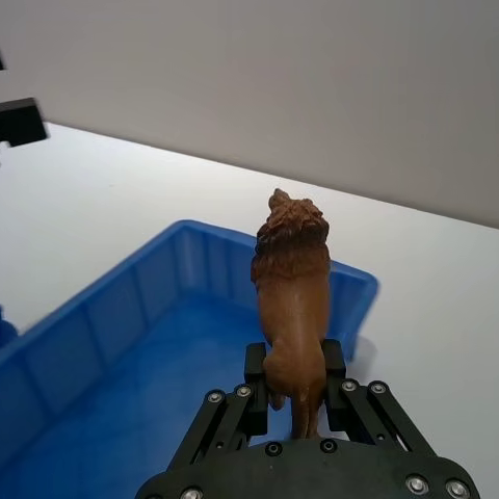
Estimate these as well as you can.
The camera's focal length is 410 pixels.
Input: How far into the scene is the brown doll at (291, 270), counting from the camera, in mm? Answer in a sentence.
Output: The scene depth at the brown doll at (291, 270) is 163mm.
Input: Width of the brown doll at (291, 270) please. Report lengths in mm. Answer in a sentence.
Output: A gripper closing on the brown doll at (291, 270) needs an opening of about 28mm.
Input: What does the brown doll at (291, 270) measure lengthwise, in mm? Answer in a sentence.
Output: In the real world, the longest dimension of the brown doll at (291, 270) is about 79mm.
